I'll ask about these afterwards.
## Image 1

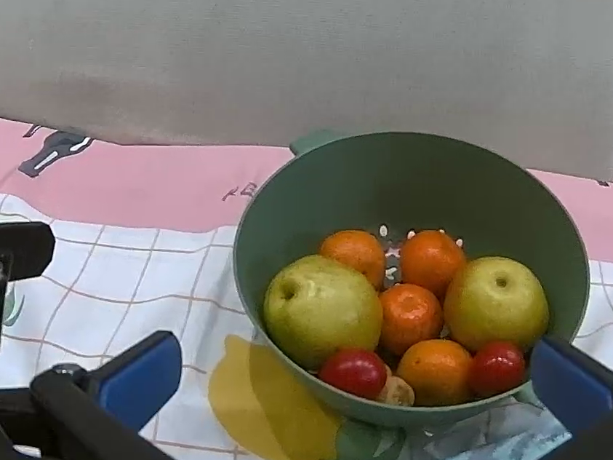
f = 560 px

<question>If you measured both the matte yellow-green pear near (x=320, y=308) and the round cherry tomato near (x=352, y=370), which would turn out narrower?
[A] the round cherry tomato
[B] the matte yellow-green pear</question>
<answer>A</answer>
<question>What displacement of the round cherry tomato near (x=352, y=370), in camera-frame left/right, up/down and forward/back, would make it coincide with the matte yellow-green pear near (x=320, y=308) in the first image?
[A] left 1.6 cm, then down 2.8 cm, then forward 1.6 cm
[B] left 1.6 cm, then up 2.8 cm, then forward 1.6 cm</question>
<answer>B</answer>
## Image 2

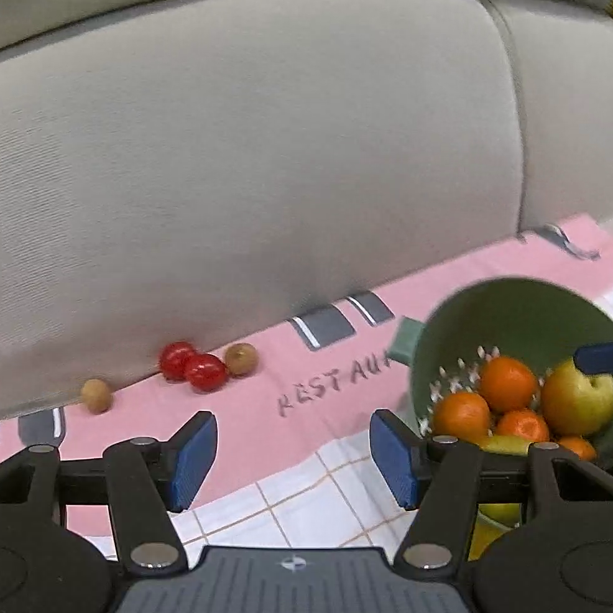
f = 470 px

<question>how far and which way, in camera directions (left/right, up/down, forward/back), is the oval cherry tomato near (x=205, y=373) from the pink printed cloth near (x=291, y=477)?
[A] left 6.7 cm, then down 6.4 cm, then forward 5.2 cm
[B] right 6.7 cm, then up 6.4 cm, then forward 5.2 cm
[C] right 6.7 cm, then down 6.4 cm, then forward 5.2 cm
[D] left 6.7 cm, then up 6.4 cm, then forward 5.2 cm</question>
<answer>D</answer>
